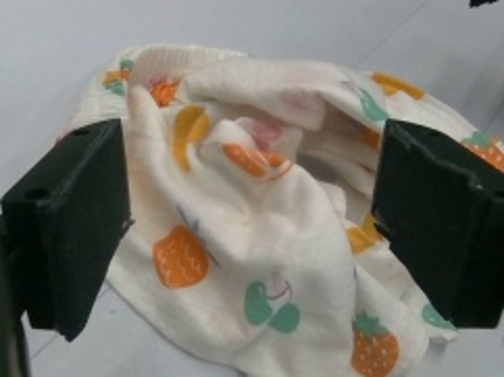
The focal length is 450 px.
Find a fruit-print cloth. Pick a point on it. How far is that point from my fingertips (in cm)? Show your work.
Where the fingertips would meet: at (238, 176), depth ≈ 10.8 cm
Fruit-print cloth: at (257, 269), depth ≈ 16.7 cm
Forward = object depth − fingertip depth = 16.7 − 10.8 = 5.9 cm
Right of the fingertips ≈ 1.0 cm
Down from the fingertips ≈ 3.2 cm
Total distance = √(forward² + right² + down²) = √(5.9² + 1.0² + 3.2²) = 6.8 cm
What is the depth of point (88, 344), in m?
0.17
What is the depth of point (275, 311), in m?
0.17
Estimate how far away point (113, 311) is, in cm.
18.0
